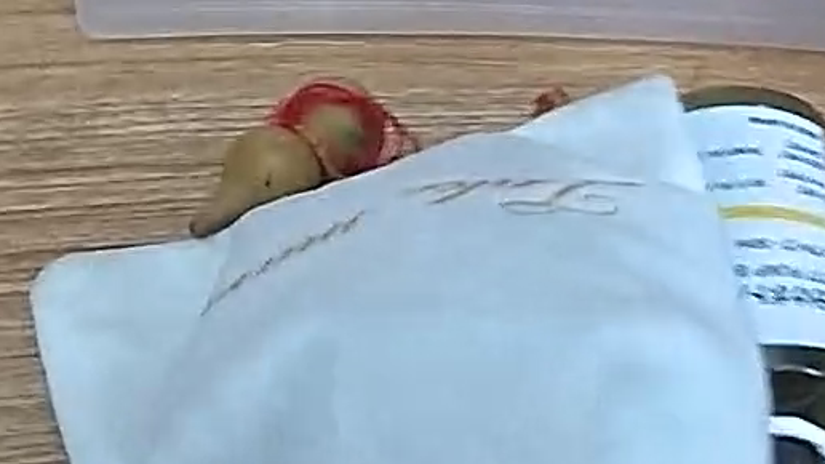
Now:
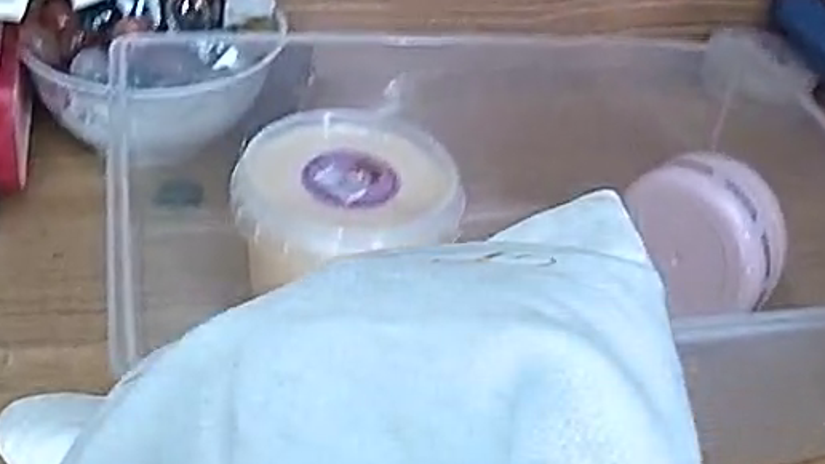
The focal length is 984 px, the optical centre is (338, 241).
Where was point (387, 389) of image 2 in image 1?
moved
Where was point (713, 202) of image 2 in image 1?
out of view
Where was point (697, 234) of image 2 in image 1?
out of view
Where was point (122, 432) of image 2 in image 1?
moved
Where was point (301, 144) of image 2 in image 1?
out of view
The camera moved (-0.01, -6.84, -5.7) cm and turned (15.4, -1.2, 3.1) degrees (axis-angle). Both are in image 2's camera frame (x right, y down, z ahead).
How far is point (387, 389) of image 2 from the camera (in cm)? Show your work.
In image 1: it moved, so can't triangulate
Depth ≈ 8.3 cm
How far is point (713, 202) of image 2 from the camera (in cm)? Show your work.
In image 1: out of view, so can't triangulate
Depth ≈ 31.1 cm
